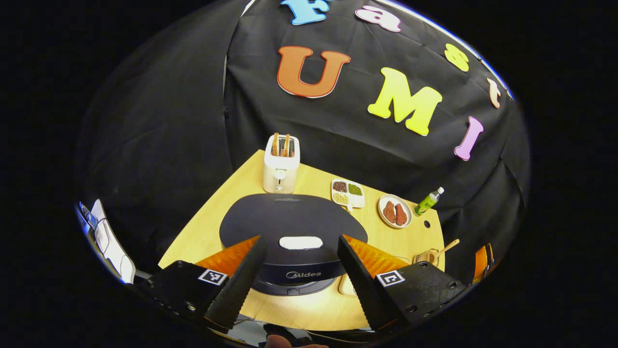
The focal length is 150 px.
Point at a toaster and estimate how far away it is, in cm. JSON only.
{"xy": [281, 166], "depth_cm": 45.1}
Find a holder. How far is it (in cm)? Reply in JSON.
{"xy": [425, 256], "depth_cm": 35.0}
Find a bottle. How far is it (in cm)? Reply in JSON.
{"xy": [428, 201], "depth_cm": 52.9}
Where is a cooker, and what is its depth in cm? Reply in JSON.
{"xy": [293, 280], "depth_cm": 13.5}
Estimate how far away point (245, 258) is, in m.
0.095
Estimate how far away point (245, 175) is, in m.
0.572
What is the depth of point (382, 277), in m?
0.065
